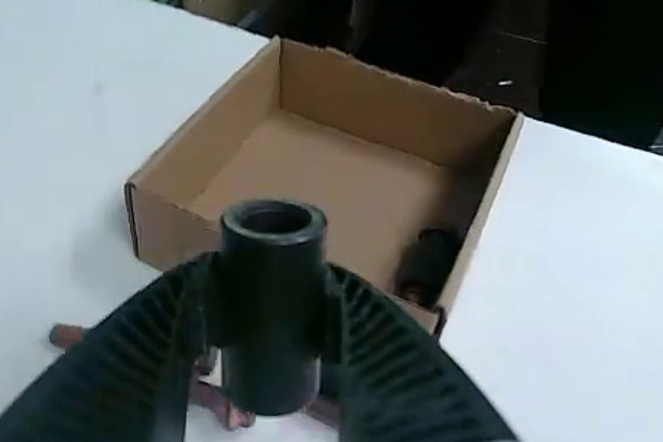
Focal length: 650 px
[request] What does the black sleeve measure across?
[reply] Approx. 2.6cm.
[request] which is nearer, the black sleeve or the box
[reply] The black sleeve.
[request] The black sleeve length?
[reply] Approx. 4.5cm.
